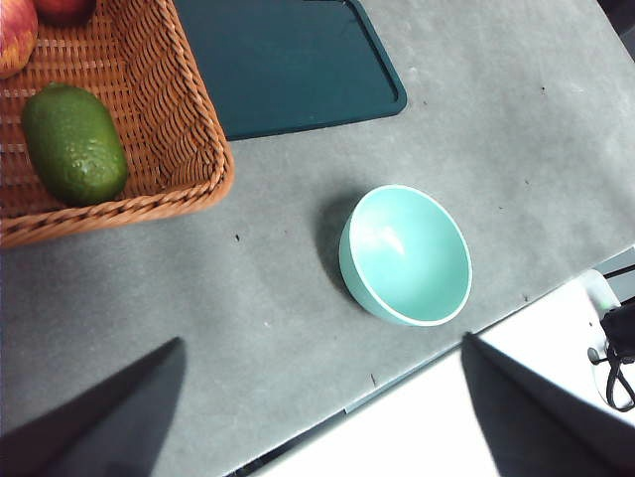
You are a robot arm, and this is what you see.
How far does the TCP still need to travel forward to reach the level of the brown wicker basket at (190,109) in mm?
225 millimetres
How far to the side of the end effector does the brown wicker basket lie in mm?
left: 96 millimetres
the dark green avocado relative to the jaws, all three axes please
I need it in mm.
left: 147 millimetres / up: 30 millimetres / forward: 162 millimetres
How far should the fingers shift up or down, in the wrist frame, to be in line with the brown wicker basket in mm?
up: 45 millimetres
